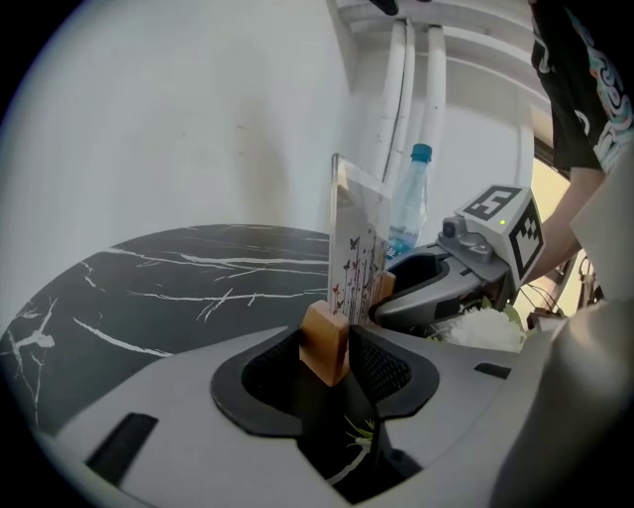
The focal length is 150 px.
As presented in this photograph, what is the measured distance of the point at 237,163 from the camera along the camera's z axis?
36.1 cm

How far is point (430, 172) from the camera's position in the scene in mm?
465

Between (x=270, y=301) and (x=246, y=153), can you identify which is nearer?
(x=270, y=301)

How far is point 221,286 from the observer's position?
0.525ft

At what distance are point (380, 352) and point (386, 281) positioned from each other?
0.297 feet

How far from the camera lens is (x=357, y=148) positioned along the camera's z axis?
740mm

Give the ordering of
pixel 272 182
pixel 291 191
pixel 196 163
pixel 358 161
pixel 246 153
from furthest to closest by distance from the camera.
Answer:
pixel 358 161
pixel 291 191
pixel 272 182
pixel 246 153
pixel 196 163

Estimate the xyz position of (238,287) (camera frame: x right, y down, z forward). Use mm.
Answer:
(-99, 41, 167)

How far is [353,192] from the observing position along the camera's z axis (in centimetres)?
7.8

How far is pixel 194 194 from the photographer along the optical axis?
298mm

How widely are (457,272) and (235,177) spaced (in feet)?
1.68

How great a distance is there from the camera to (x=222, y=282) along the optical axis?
0.17 metres

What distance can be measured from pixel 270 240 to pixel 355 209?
0.28m

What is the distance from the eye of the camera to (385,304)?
0.12 m

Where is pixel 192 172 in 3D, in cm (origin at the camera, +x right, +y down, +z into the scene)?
(-30.7, -19.7, 27.2)

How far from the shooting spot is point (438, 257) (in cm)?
13.9

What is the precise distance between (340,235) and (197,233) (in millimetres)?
360

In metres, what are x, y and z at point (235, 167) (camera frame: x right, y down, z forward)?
(-0.240, -0.247, 0.361)

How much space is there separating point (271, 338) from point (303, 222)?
0.68 meters

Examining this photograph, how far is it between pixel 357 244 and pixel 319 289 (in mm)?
124

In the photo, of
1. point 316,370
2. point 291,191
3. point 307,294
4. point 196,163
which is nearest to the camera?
point 316,370

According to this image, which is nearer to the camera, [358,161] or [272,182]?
[272,182]

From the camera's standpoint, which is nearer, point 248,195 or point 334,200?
point 334,200
